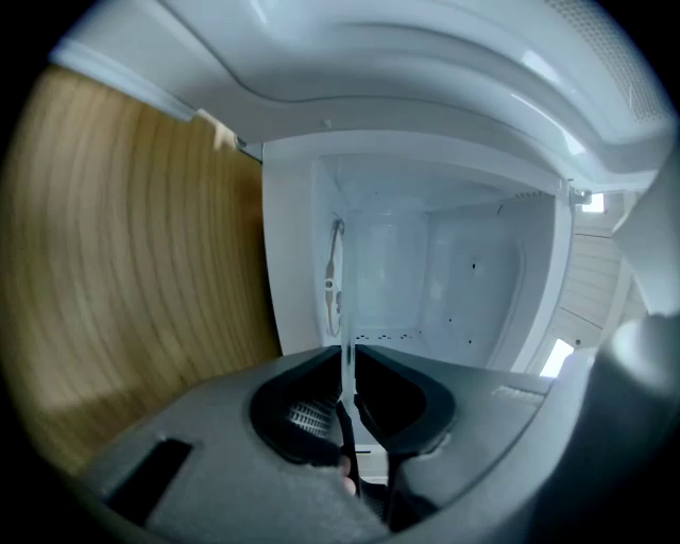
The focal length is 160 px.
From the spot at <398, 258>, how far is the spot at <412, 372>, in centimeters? About 22.3 centimeters apart.
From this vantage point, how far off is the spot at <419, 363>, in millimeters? Estimated at 71 millimeters.
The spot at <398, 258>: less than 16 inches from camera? yep
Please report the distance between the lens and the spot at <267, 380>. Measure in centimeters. I'd estimate 5.8 centimeters.
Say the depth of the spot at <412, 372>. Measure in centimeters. Maybe 6.4 centimeters.
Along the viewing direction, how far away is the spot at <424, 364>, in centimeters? Roughly 6.9 centimeters.
